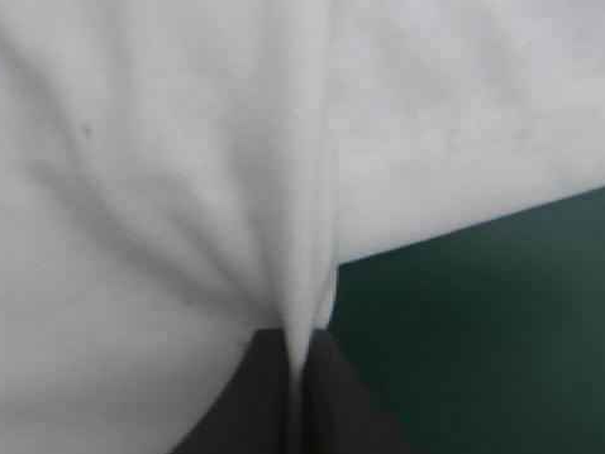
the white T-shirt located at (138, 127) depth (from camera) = 6 inches
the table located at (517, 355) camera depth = 6 inches
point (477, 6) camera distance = 6 inches
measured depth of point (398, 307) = 6 inches
